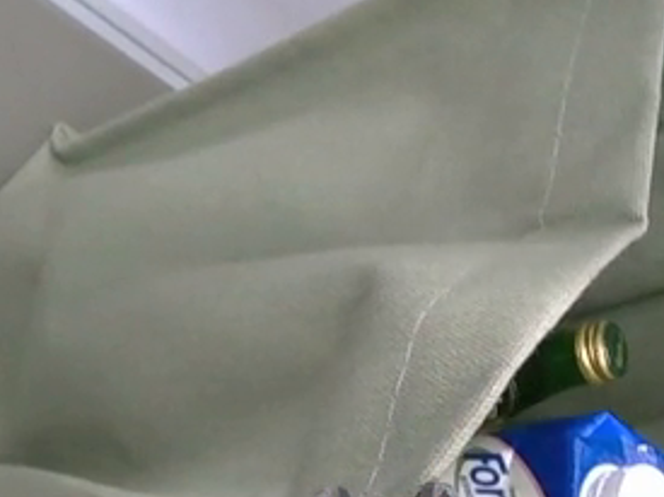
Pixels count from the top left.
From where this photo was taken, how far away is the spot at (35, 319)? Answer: The spot at (35, 319) lies at roughly 32.8 centimeters from the camera.
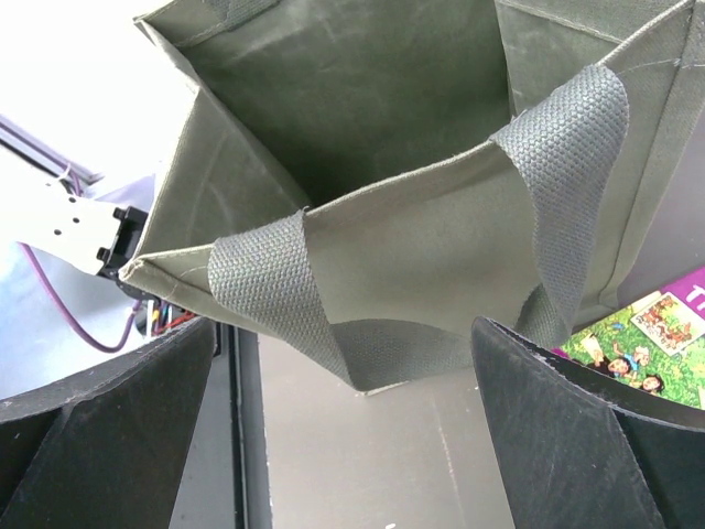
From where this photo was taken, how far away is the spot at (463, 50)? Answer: The spot at (463, 50) lies at roughly 34.0 centimeters from the camera.
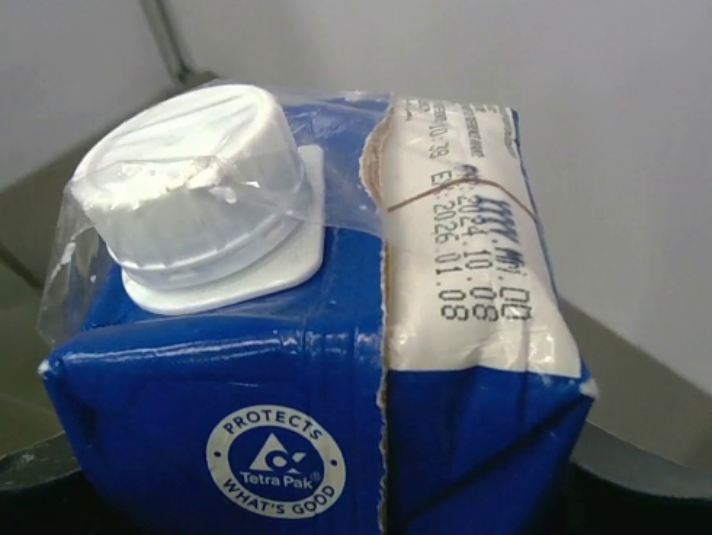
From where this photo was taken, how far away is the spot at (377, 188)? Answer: The spot at (377, 188) lies at roughly 8.2 centimeters from the camera.
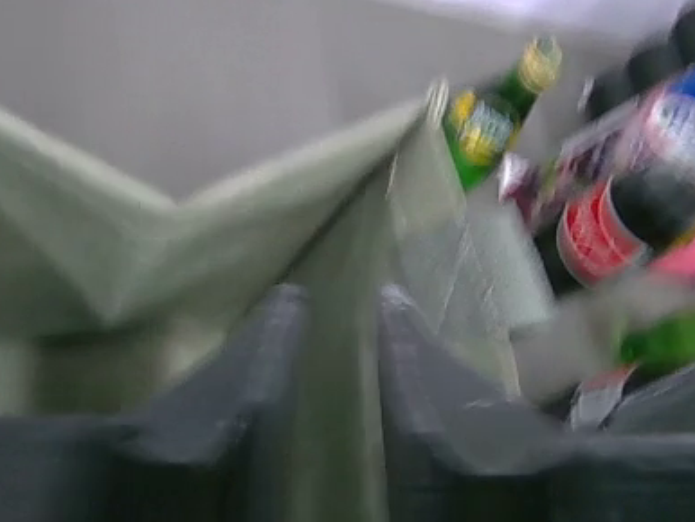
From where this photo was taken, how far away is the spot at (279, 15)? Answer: The spot at (279, 15) lies at roughly 61.1 centimeters from the camera.
